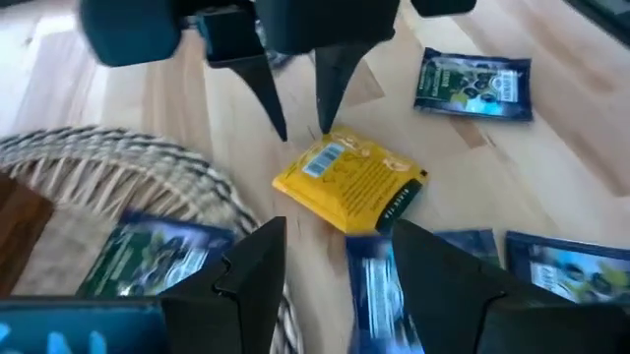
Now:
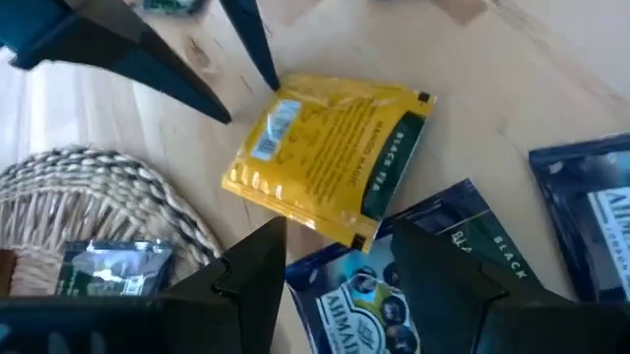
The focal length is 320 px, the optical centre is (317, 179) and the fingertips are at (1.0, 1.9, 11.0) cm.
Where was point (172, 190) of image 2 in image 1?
[238, 193]
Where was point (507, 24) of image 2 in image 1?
[497, 158]
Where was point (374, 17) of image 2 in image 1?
[413, 119]
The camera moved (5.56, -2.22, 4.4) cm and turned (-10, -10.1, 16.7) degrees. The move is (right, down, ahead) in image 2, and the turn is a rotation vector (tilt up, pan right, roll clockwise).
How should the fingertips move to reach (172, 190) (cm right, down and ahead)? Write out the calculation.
In image 1: (238, 193)
Lens distortion: small
Without the rotation = (238, 193) rotated by (10, 10.1, -16.7) degrees = (294, 152)
Parallax in x = 294 - 172 = 122 px
Pixels from centre = 294 - 317 = -23 px
Depth = (focal length * move right - pixels from centre * move ahead) / parallax = (320 * 5.56 - (-23) * 4.4) / 122 = (1779.2 - (-101.2)) / 122 = 1880.4 / 122 = 15.4 cm
Right of the camera = (x - centre x) * depth / focal length = (172 - 317) * 15.4 / 320 = -7.0 cm
Down from the camera = (y - centre y) * depth / focal length = (190 - 179) * 15.4 / 320 = 0.5 cm
From the fingertips = (right, down, depth) - fingertips = (-7.0, 0.5, 15.4) - (1.0, 1.9, 11.0) = (-8.0, -1.4, 4.4) cm
If I closed now, would that point be between the fingertips? no
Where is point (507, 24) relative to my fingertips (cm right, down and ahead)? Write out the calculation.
In image 1: (497, 158)
Lens distortion: small
Without the rotation = (497, 158) rotated by (10, 10.1, -16.7) degrees = (565, 25)
Parallax in x = 565 - 507 = 58 px
Pixels from centre = 565 - 317 = 248 px
Depth = (focal length * move right - pixels from centre * move ahead) / parallax = (320 * 5.56 - 248 * 4.4) / 58 = (1779.2 - 1091.2) / 58 = 688 / 58 = 11.9 cm
Right of the camera ≈ 7.2 cm
Down from the camera ≈ -5.9 cm
From the fingertips = (right, down, depth) - fingertips = (7.2, -5.9, 11.9) - (1.0, 1.9, 11.0) = (6.2, -7.8, 0.9) cm
If I closed now, would that point be between the fingertips? no
